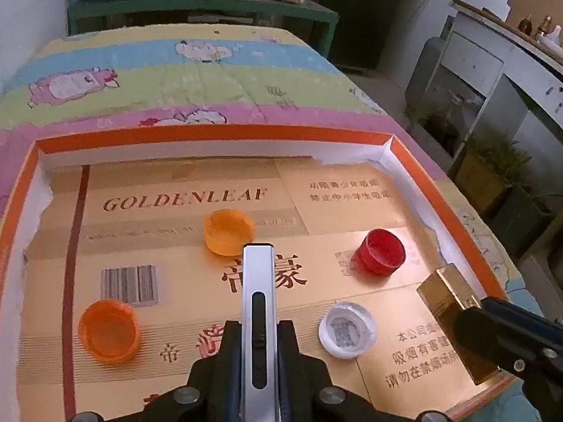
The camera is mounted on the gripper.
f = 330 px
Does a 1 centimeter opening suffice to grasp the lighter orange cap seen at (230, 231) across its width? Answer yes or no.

no

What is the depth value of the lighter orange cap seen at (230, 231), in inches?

7.7 inches

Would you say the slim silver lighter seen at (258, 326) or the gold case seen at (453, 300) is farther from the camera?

the gold case

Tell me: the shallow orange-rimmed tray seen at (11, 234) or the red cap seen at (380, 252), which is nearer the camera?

the shallow orange-rimmed tray

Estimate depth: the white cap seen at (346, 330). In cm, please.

17.0 centimeters

